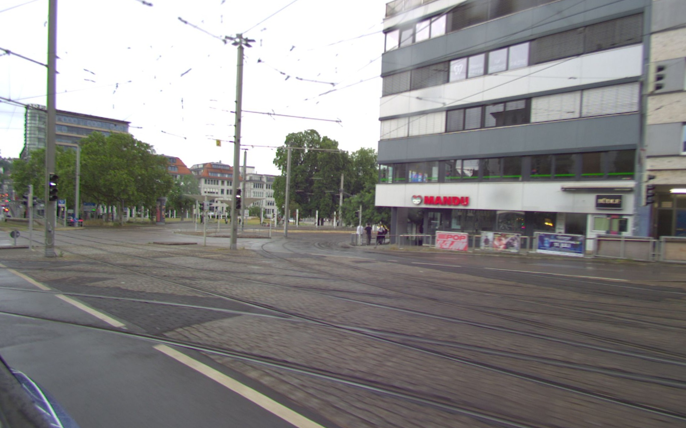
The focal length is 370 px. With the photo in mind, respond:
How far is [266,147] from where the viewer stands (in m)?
21.1

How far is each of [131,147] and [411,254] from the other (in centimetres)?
5785

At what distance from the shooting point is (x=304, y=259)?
14691 millimetres

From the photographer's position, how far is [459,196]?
2291 cm

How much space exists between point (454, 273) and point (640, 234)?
990 cm

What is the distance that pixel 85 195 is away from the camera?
6810 centimetres

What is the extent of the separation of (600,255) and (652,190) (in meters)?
3.07

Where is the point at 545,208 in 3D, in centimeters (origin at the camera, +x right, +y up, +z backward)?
(1070, 28, -1973)

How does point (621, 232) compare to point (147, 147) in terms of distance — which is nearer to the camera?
point (621, 232)

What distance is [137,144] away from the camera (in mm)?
61569

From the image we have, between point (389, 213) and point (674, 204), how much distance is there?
60.5 feet

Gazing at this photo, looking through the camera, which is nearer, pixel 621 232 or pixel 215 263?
pixel 215 263

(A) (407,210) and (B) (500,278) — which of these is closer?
(B) (500,278)

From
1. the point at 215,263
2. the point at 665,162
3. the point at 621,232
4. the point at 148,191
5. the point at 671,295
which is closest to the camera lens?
the point at 671,295

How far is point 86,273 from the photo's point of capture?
1022cm

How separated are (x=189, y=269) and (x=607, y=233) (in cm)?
1621

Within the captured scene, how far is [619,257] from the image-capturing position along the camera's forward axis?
1540 centimetres

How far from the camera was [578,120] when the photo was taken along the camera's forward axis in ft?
61.8

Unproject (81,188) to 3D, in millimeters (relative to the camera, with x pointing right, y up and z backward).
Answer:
(-41298, 3944, -59325)

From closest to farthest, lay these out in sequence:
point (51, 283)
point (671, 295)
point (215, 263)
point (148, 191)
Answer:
point (671, 295) → point (51, 283) → point (215, 263) → point (148, 191)

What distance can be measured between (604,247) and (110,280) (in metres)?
17.8

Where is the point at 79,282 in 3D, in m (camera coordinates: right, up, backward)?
(-6.25, -1.57, -8.89)

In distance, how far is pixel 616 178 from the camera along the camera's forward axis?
58.3 feet
